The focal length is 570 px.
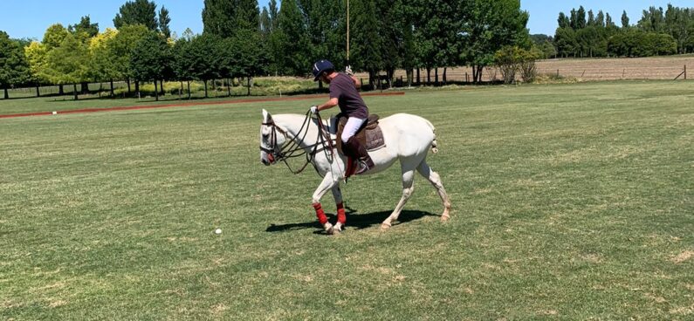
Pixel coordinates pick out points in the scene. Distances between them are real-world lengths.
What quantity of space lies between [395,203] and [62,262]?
5906 mm

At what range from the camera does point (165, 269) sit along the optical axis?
7602mm

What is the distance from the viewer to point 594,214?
9.61m

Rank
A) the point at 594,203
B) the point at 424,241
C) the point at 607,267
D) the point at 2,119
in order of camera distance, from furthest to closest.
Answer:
the point at 2,119 > the point at 594,203 > the point at 424,241 > the point at 607,267

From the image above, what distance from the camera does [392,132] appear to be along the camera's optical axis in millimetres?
9211

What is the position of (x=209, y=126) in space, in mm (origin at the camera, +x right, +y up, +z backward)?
(-7409, 1852, -30641)

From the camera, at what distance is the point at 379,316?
5848 mm

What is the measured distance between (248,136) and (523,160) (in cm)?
1285

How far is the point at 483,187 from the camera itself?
481 inches

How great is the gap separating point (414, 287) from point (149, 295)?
10.1 feet

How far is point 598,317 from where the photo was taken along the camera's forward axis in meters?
5.62

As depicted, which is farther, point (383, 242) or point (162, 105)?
point (162, 105)

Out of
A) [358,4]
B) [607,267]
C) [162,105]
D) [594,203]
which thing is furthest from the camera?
[358,4]

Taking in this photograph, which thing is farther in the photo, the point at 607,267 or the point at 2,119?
the point at 2,119

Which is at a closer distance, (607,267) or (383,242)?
(607,267)

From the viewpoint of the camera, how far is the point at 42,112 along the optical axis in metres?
51.8

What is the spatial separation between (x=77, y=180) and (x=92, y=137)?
1251cm

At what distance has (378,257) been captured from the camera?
775 cm

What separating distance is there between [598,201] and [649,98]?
31.8 metres

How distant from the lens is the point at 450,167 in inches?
592

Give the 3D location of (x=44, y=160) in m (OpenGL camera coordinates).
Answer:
(-10.04, -0.01, -18.91)

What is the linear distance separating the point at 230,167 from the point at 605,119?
17.0 metres

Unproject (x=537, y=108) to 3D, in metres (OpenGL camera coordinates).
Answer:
(11.37, 3.10, -34.09)
